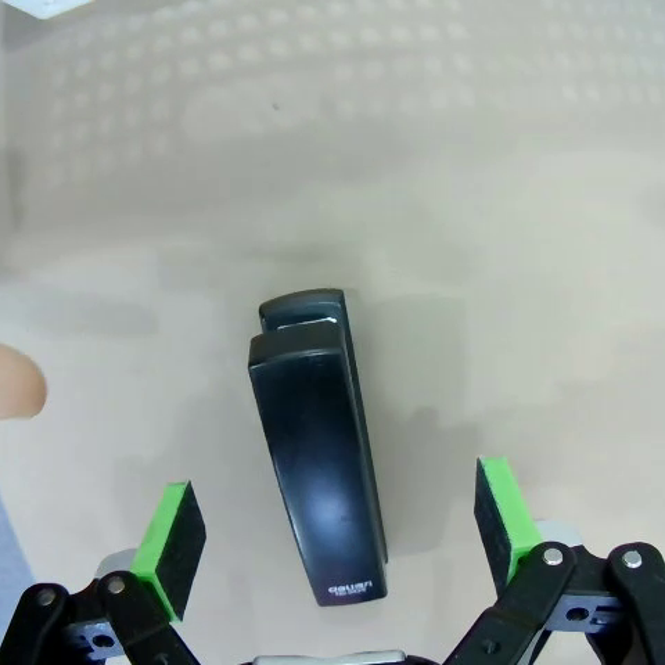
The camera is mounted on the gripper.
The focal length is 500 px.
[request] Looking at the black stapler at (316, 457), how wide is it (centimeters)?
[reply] 2.9 cm.
